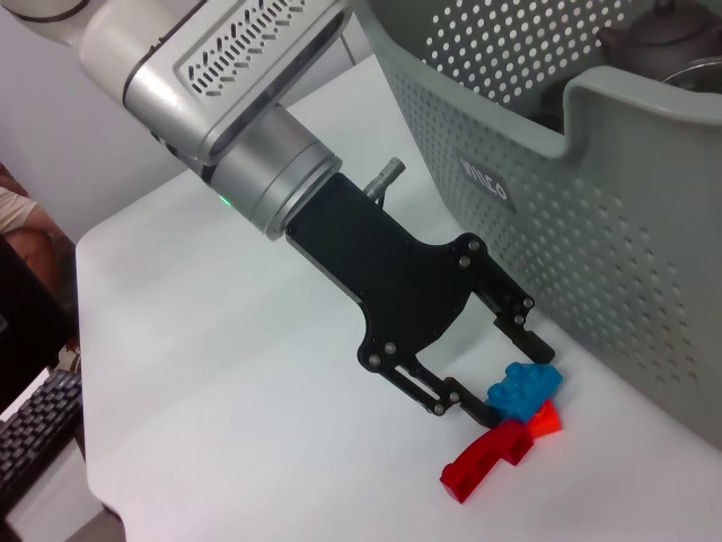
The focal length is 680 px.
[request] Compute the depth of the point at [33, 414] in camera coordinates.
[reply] Around 0.865 meters.
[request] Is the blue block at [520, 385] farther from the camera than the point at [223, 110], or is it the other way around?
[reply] Farther: the blue block at [520, 385]
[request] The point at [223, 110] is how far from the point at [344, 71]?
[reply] roughly 0.550 meters
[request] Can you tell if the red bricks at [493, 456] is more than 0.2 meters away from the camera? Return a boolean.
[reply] true
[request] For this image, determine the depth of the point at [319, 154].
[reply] The point at [319, 154] sits about 0.305 meters away.
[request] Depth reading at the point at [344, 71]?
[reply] Approximately 0.792 meters.
